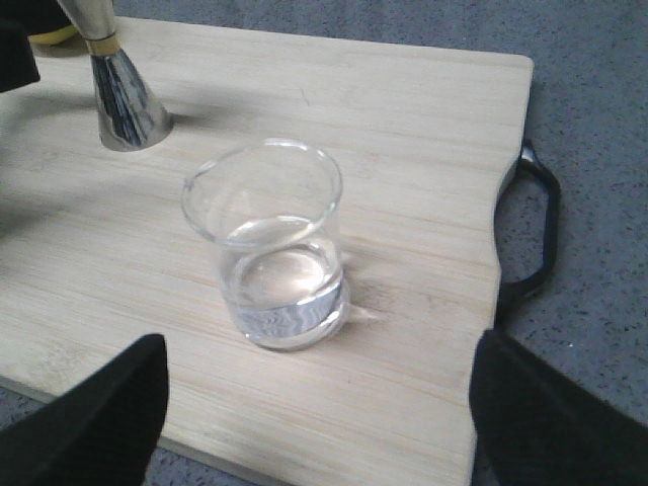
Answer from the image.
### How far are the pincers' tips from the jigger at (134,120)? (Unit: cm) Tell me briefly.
20.2 centimeters.

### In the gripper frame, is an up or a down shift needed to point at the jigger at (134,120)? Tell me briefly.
Shift up.

